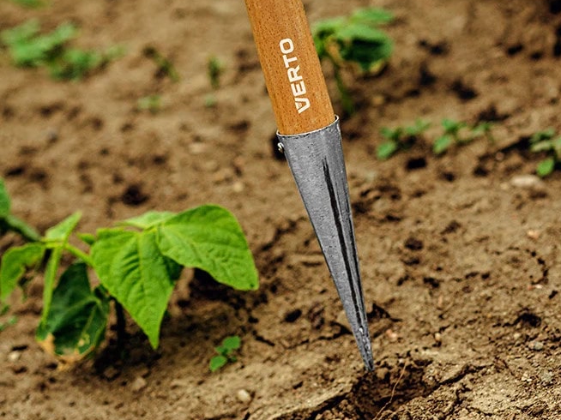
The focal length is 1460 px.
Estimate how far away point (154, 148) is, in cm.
95.9
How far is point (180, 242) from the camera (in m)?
0.74
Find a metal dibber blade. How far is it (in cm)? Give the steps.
Position in the image: (330, 217)
Edge pixels: (309, 132), (371, 369)
Size in pixels = sqrt((371 - 309)**2 + (369 - 132)**2) = 245 px
Actual size ~ 11.9 cm
Distance from the camera = focal length * actual size / size in pixels = 1460 * 11.9 / 245 = 70.9 cm
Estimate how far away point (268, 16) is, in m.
0.69
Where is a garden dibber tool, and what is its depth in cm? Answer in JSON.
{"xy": [299, 52], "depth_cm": 69.5}
